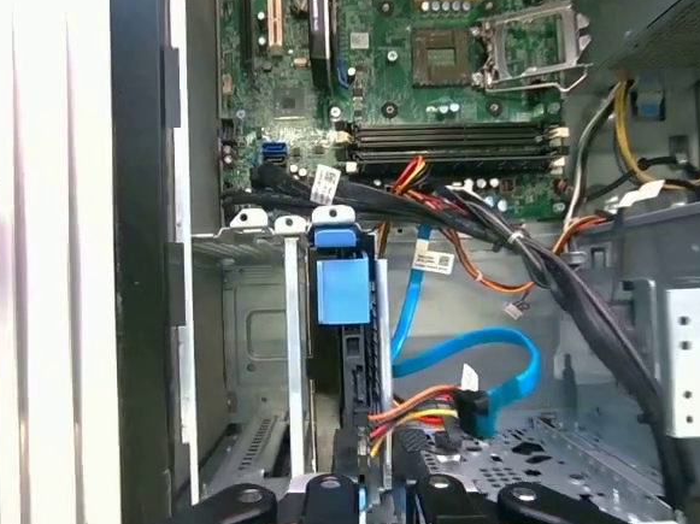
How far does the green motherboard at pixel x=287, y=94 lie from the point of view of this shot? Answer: The green motherboard at pixel x=287, y=94 lies at roughly 33.8 cm from the camera.
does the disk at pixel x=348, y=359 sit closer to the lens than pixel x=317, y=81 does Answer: yes
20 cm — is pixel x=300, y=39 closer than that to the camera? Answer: no
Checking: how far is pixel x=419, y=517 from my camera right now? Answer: Relative to the camera, pixel x=419, y=517 sits at a depth of 10.1 cm.
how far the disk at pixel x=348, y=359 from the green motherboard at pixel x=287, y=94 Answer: The distance of the disk at pixel x=348, y=359 from the green motherboard at pixel x=287, y=94 is about 21.6 cm.
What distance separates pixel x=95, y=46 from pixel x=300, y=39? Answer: The Euclidean distance from pixel x=95, y=46 to pixel x=300, y=39 measures 15.6 cm.
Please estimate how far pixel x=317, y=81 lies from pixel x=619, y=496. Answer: The actual distance between pixel x=317, y=81 and pixel x=619, y=496 is close to 28.1 cm.
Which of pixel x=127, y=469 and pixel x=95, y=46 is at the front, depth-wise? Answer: Comparing pixel x=127, y=469 with pixel x=95, y=46, the nearer to the camera is pixel x=127, y=469.
